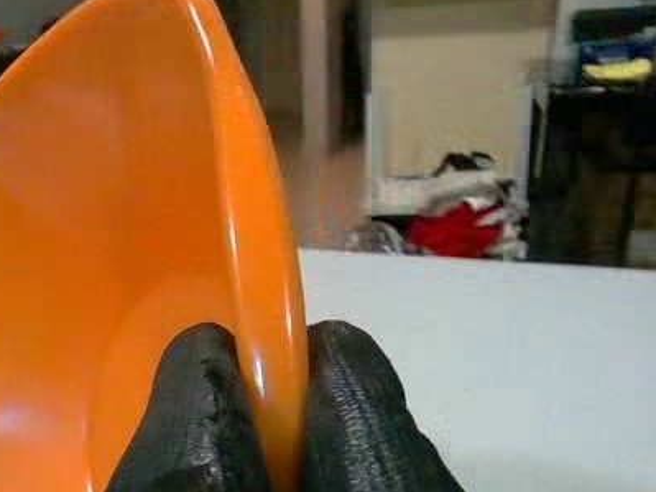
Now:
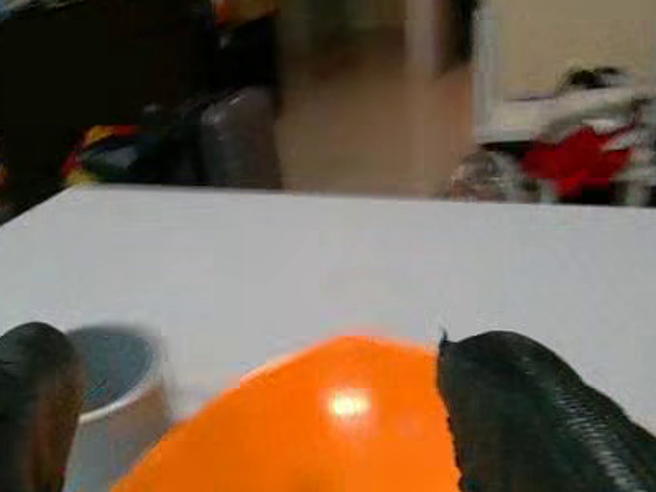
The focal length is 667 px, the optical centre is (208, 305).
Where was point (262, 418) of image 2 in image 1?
hidden
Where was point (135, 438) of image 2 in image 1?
hidden
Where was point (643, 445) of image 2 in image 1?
on the gripper
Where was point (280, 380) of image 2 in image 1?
hidden
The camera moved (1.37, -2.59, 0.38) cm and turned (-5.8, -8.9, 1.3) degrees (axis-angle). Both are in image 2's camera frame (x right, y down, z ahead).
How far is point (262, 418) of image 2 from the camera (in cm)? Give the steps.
In image 1: hidden, so can't triangulate
Depth ≈ 32.3 cm
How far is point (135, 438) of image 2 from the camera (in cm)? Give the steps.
In image 1: hidden, so can't triangulate
Depth ≈ 29.8 cm
